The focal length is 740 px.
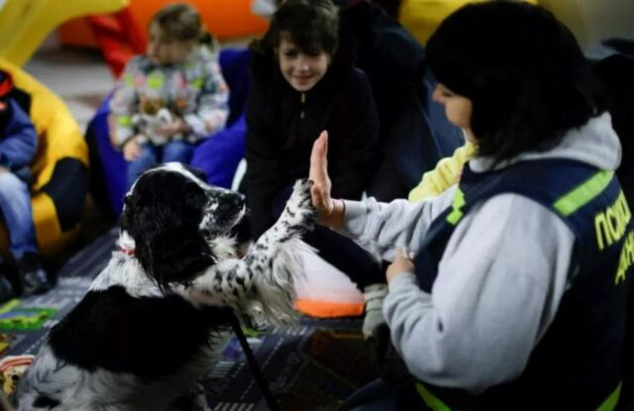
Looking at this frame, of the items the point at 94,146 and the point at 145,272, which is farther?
the point at 94,146

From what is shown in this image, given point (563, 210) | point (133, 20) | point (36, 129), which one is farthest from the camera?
point (133, 20)

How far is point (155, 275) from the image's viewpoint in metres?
1.90

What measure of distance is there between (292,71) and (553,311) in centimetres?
163

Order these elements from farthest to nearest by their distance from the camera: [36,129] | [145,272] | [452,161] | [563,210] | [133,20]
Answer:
[133,20]
[36,129]
[452,161]
[145,272]
[563,210]

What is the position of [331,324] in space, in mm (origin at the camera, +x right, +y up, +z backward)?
(55, -456, -2836)

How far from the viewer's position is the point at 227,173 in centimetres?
349

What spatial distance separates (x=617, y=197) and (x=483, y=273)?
1.14 feet

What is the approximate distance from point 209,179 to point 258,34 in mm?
2994

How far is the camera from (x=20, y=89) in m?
3.73

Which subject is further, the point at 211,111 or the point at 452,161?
the point at 211,111

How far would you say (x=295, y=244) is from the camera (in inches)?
78.8

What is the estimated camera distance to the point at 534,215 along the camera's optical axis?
47.6 inches

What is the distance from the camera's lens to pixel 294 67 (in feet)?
8.68

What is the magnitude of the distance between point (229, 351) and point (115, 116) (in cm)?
165

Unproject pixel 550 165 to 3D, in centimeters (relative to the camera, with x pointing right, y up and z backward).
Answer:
(40, 7, -126)

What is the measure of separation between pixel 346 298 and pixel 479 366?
165 centimetres

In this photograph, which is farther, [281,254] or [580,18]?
[580,18]

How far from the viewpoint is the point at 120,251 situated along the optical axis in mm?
2088

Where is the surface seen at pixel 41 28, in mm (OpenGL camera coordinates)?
(-1483, 953, -3977)

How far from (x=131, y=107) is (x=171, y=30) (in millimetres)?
449

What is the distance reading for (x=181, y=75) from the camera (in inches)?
147

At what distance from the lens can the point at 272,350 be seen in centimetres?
271
